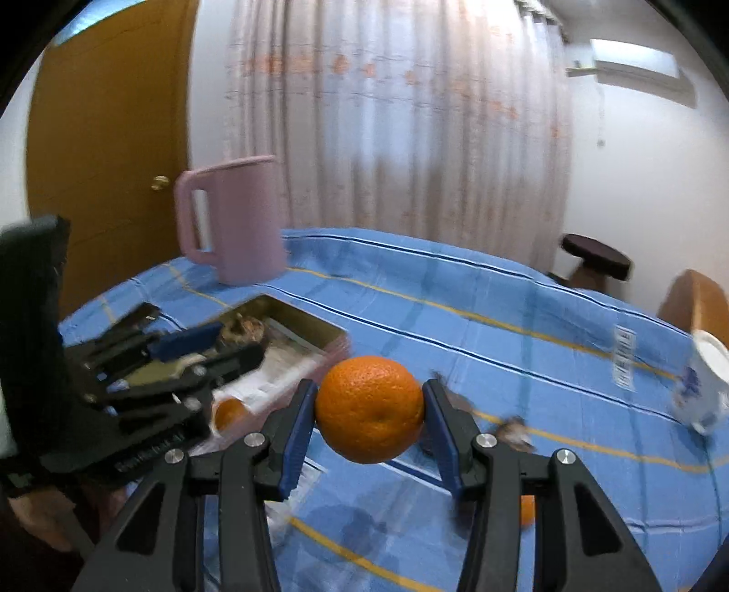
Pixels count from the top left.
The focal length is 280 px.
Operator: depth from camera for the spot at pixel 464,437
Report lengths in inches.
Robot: about 3 in
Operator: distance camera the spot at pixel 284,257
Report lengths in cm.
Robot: about 49 cm
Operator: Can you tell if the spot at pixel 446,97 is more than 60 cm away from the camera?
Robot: yes
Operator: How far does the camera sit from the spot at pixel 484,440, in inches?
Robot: about 3 in
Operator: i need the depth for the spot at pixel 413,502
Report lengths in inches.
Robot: about 6 in
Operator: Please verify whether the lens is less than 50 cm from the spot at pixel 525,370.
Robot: yes
